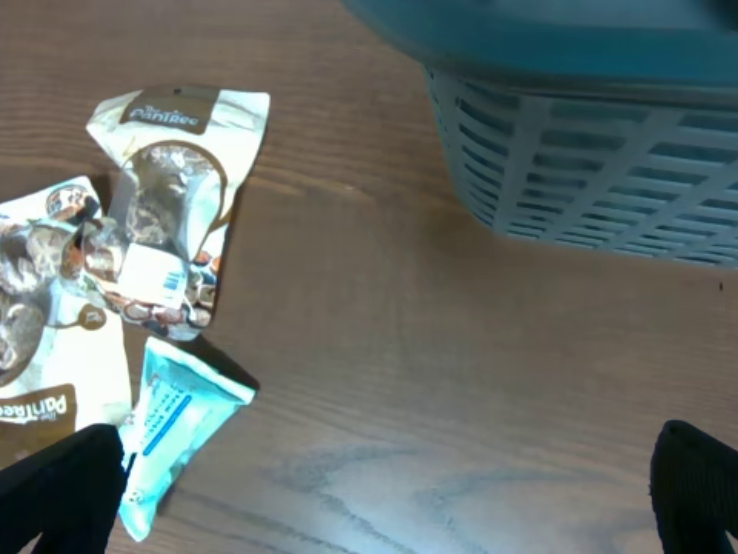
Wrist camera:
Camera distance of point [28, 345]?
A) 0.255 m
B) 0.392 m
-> B
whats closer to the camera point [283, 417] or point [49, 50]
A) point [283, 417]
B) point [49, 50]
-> A
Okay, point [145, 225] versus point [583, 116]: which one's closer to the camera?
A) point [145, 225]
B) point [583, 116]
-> B
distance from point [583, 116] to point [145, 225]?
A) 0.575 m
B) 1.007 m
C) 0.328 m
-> C
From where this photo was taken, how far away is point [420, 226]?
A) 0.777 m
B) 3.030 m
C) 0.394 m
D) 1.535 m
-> C
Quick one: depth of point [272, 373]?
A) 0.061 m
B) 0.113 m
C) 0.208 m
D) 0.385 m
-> D
